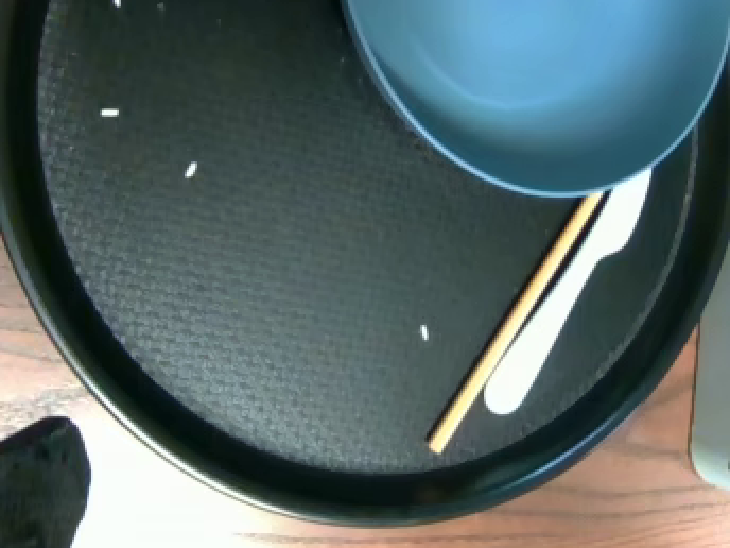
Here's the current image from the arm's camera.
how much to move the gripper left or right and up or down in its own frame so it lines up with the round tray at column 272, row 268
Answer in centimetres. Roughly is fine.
Left: 6 centimetres; down: 8 centimetres

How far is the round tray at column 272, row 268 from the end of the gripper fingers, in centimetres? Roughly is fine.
20 centimetres

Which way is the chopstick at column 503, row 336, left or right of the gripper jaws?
Right

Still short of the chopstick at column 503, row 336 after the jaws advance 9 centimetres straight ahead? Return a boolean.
True

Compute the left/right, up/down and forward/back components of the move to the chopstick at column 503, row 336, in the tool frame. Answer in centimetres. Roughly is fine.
Right: 4 centimetres; down: 13 centimetres; forward: 20 centimetres

